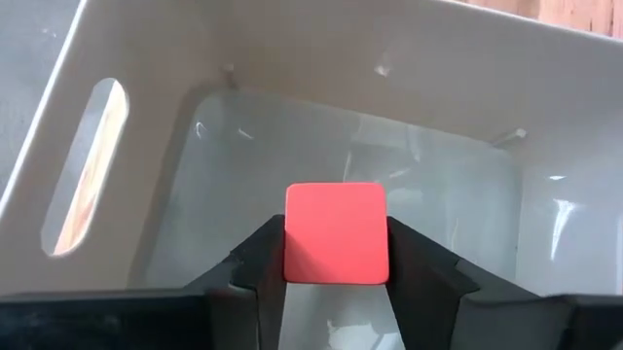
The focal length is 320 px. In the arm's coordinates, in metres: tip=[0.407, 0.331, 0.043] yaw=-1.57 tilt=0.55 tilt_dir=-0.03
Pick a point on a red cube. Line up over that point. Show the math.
Red cube: pixel (335, 233)
Where the gripper would land: (342, 233)
Offset right in the image ≈ -0.004 m
Offset up in the image ≈ -0.001 m
Image right, in the arm's axes = (cos(yaw), sin(yaw)) = (cos(-1.57), sin(-1.57)) = (0.001, -1.000)
Image up, in the arm's axes = (-sin(yaw), cos(yaw)) = (1.000, 0.001)
Move = offset right * image right + offset up * image up = -0.004 * (0.001, -1.000) + (-0.001) * (1.000, 0.001) = (-0.001, 0.004) m
New position = tip + move = (0.407, 0.331) + (-0.001, 0.004) = (0.406, 0.335) m
Length of the move = sqrt((-0.001)^2 + 0.004^2) = 0.004 m
Lined up before the move (within 0.02 m)? 0.004 < 0.02, so yes
